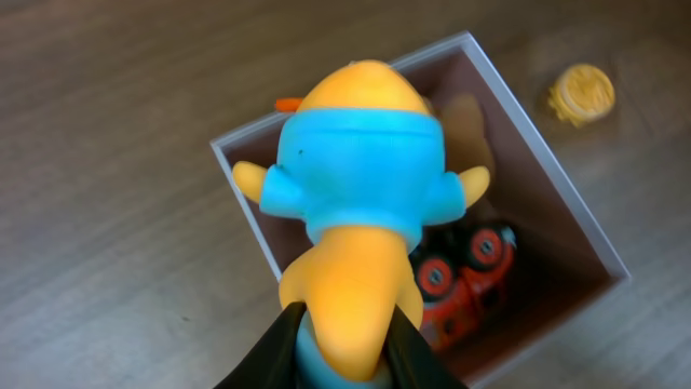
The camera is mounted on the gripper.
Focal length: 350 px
Of the surface at column 337, row 289 and the surface at column 673, row 300, the camera is farther from the surface at column 673, row 300.
Comparing how far the surface at column 629, row 177 and the surface at column 396, row 353 are from the camera, the nearer is the surface at column 396, row 353.
When the surface at column 328, row 358 and the surface at column 144, row 260 are compared by distance to the camera, the closer is the surface at column 328, row 358.
The estimated distance from the surface at column 337, row 289 to the surface at column 144, row 260 is 24.6 centimetres.
Measured point to point, the surface at column 396, row 353 and the surface at column 131, row 331 are 26.6 centimetres apart.
The depth of the surface at column 131, row 331 is 26.0 centimetres.
